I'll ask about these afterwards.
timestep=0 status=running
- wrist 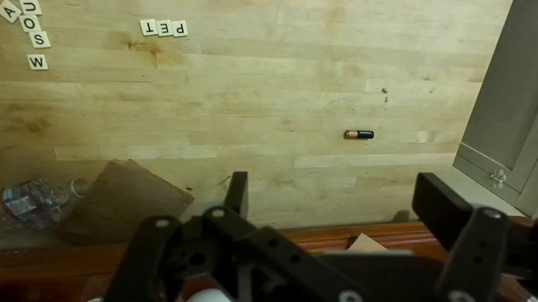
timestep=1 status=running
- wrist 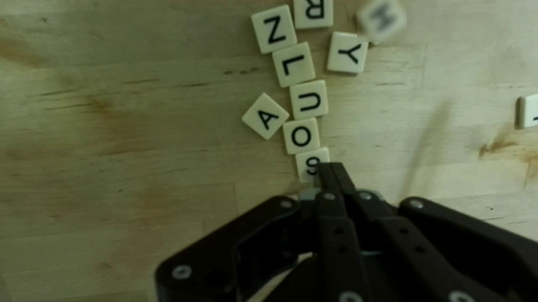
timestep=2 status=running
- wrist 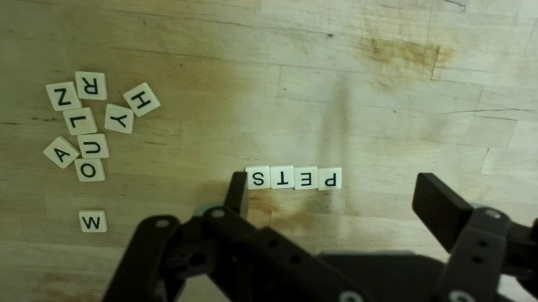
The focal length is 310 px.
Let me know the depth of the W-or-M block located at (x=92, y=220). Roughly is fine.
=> 0.25 m
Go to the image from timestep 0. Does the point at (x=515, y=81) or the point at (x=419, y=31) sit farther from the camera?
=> The point at (x=515, y=81)
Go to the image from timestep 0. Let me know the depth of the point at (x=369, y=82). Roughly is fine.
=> 0.51 m
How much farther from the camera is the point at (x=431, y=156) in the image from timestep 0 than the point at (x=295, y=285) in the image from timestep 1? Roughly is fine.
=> 0.52 m
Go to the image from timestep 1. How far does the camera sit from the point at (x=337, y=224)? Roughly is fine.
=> 0.10 m
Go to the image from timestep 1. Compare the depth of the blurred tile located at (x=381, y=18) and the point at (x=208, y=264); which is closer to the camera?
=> The point at (x=208, y=264)
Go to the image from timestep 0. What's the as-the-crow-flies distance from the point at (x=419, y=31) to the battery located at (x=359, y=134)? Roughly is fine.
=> 0.19 m
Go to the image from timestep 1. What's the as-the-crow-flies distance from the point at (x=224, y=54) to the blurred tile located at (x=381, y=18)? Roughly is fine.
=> 0.08 m
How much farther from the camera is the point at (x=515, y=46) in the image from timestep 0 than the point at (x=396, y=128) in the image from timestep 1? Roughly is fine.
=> 0.76 m
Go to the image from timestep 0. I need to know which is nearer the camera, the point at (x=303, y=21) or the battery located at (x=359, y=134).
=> The point at (x=303, y=21)
